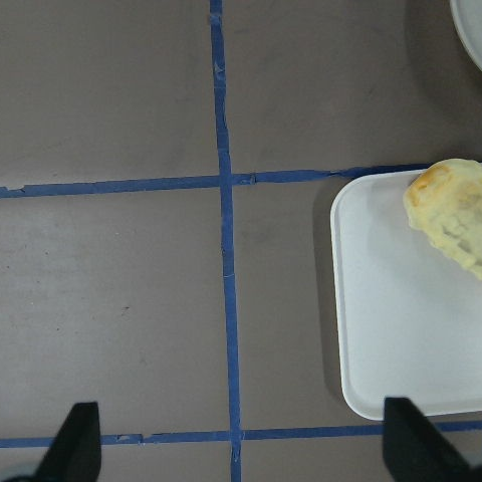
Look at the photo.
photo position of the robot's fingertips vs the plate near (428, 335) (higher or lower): lower
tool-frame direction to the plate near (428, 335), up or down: down
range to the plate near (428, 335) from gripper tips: 319 millimetres
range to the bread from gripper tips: 283 millimetres
